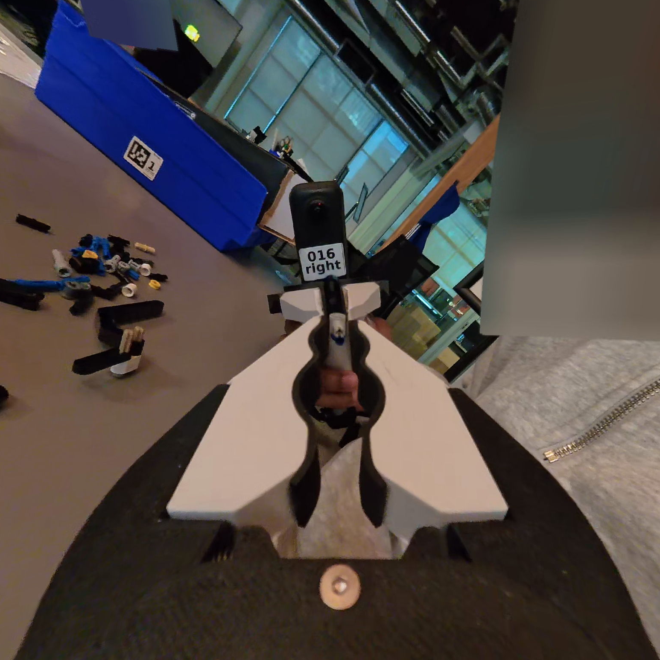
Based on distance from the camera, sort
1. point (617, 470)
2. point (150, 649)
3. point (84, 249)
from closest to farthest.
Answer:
point (150, 649) < point (617, 470) < point (84, 249)

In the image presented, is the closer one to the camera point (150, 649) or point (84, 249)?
point (150, 649)

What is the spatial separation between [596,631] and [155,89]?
1.761ft

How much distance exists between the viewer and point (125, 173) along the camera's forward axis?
44.7 cm

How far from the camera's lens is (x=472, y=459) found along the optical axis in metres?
0.071

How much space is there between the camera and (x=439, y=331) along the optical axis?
4.287 meters

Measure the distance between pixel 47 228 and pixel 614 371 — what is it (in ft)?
1.180

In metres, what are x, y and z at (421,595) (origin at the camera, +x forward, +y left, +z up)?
(0.046, -0.013, -0.038)

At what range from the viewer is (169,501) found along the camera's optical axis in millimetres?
65

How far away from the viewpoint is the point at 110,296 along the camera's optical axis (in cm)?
22.6

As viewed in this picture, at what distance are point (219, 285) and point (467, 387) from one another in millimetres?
273

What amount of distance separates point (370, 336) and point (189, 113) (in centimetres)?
48.2

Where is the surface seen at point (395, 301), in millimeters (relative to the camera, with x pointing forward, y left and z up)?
(2152, -418, 168)

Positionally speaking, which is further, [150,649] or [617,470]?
[617,470]

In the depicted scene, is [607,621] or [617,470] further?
[617,470]

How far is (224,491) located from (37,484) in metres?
0.098

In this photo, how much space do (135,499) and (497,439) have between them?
0.250 ft

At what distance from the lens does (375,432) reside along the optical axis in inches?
3.10

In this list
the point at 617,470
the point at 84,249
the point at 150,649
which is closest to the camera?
the point at 150,649

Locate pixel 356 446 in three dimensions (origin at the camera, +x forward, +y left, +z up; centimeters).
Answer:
(24.4, -2.0, -8.6)

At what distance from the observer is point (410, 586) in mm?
47

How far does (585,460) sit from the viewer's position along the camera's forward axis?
6.56 inches

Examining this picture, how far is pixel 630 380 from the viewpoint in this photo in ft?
0.582
